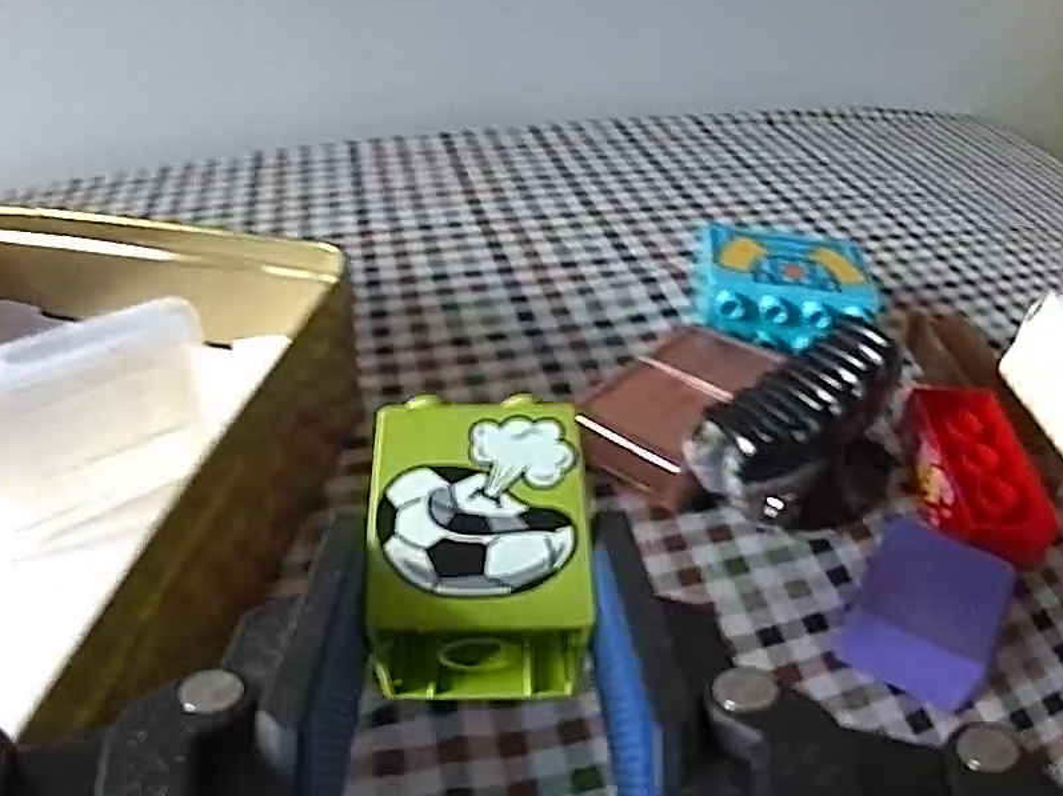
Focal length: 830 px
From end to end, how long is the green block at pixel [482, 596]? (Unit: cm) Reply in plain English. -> Probably 4.6 cm.
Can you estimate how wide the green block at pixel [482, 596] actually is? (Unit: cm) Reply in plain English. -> Best guess: 3.2 cm.
